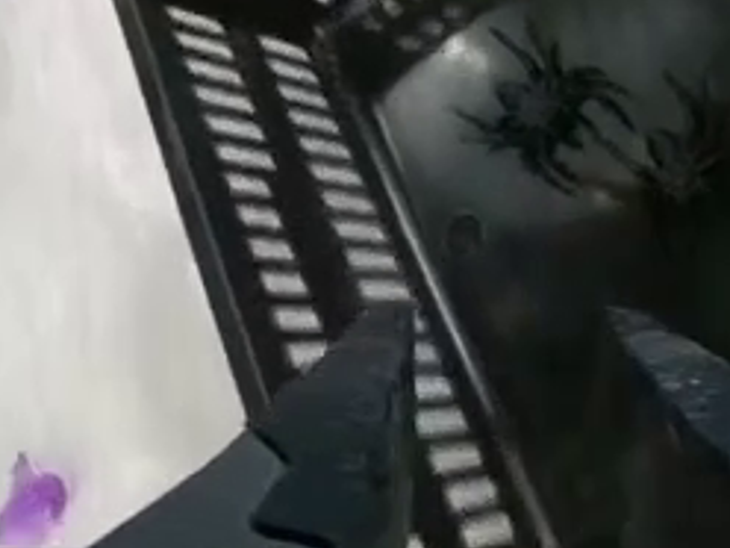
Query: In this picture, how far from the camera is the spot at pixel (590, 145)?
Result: Around 18.3cm.
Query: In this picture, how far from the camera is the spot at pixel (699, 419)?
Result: Estimated at 7.7cm.
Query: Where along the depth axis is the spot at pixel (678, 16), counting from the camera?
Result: Roughly 17.6cm.
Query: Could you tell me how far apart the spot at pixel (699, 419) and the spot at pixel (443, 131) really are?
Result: Estimated: 13.3cm.
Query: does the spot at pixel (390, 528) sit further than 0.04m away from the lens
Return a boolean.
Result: True
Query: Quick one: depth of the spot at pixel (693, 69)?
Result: About 17.3cm.
